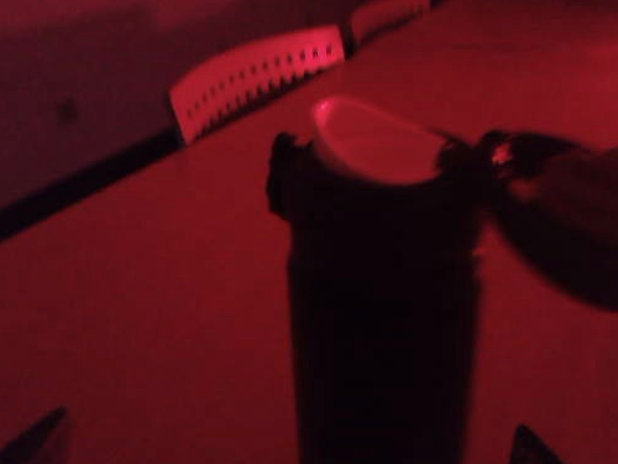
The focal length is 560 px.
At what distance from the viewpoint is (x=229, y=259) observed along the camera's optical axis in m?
0.513

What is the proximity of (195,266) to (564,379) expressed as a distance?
30.9 cm

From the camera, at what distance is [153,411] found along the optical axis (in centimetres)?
36.5

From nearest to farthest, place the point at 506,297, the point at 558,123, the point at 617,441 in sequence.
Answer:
1. the point at 617,441
2. the point at 506,297
3. the point at 558,123

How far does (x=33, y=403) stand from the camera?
1.244 feet

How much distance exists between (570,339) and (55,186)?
2209mm

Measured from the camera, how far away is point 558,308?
41.7 centimetres

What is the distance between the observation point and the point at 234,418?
1.158ft

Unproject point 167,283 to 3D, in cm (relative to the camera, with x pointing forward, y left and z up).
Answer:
(48.6, 11.9, -4.4)

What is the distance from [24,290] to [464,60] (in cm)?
86.8

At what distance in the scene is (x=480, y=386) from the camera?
0.358 m

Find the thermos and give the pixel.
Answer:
[377,322]

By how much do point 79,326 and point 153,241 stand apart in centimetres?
12.3

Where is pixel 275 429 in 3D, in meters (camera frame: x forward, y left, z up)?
(0.343, 0.020, -0.118)

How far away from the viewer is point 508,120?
767 mm

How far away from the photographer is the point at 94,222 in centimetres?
59.4

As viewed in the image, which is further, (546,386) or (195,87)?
(195,87)

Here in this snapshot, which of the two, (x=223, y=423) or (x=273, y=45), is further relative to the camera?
(x=273, y=45)
